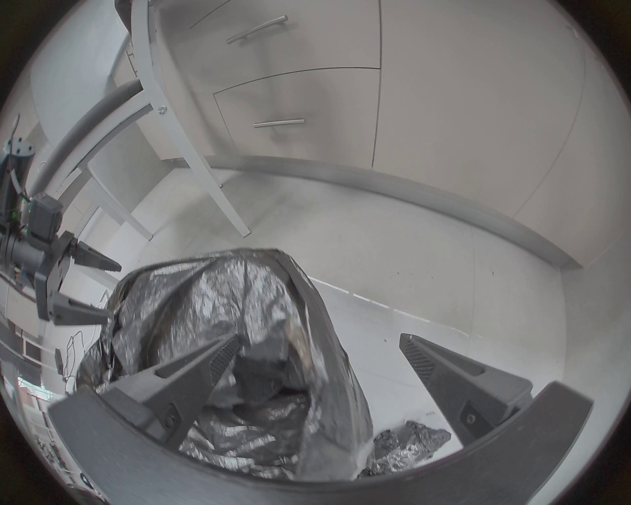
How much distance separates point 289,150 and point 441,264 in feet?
1.617

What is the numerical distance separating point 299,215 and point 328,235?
111mm

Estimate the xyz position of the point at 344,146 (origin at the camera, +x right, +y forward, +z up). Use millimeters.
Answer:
(69, 351, 243)

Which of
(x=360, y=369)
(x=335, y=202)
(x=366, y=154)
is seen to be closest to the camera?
(x=360, y=369)

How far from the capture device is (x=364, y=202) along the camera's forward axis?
0.481 meters

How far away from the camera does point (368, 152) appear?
33.6cm

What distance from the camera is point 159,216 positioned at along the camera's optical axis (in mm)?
607

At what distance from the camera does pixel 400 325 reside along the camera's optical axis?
29.9 centimetres

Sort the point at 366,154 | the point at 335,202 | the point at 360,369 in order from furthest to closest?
1. the point at 335,202
2. the point at 366,154
3. the point at 360,369

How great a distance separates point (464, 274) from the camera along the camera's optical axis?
1.076ft

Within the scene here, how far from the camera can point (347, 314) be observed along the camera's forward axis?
0.325 m

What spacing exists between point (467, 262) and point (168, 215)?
1064mm

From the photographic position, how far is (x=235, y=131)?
42.3 cm

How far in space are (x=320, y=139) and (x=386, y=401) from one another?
0.564 m

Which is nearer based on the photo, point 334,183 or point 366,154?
point 366,154

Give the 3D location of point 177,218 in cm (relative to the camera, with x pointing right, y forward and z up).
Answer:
(-55.3, 56.7, 13.5)

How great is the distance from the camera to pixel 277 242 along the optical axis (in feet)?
1.450

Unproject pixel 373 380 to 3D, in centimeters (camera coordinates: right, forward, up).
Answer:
(10.7, 25.5, -23.2)

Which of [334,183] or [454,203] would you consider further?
[334,183]

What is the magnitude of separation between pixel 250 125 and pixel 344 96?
0.281 meters

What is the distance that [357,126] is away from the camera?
29.7 cm

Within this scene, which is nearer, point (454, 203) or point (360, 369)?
point (360, 369)

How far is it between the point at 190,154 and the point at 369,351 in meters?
0.486
